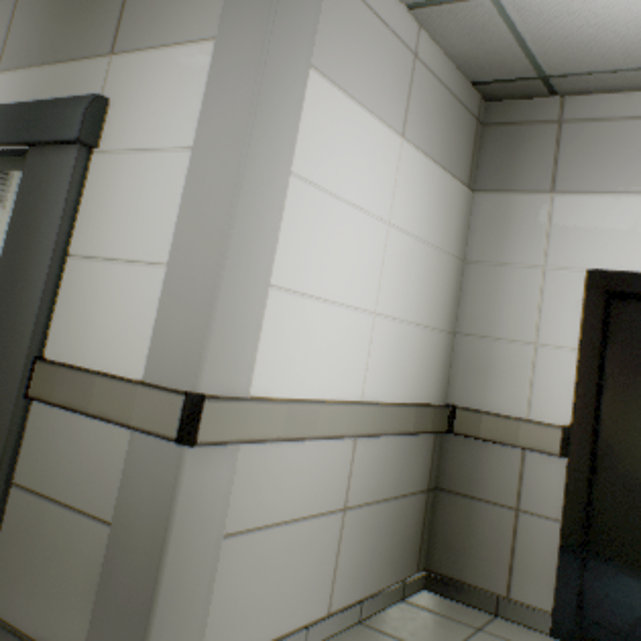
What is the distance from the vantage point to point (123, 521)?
8.48ft

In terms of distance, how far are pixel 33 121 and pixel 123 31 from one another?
2.01 feet

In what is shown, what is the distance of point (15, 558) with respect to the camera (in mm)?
2948

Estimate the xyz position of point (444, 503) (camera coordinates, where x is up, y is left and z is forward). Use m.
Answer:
(-1.14, -0.82, 4.32)

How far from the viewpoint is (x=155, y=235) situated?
275cm

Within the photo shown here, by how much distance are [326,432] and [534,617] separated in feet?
6.06

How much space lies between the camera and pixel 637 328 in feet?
12.6

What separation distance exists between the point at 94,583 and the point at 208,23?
230 centimetres

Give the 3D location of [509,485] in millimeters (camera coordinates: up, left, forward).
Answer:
(-984, -1180, 4093)

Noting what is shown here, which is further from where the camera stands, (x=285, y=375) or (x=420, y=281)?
(x=420, y=281)

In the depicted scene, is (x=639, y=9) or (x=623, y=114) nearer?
(x=639, y=9)

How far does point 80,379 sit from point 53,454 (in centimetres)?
35

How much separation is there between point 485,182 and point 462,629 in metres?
2.74

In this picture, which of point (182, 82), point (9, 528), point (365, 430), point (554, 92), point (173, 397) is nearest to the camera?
point (173, 397)

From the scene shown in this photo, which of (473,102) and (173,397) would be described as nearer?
(173,397)

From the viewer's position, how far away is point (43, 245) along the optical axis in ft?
10.0

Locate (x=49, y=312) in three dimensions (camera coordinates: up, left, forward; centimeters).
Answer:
(6, 120, 304)

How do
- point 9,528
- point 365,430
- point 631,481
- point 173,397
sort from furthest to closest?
point 631,481, point 365,430, point 9,528, point 173,397

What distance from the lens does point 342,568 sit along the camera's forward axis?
3522 millimetres

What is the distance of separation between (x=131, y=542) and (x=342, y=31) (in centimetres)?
234

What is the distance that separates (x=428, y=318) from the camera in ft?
13.3

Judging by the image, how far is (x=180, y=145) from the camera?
2749mm

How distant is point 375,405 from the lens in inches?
138
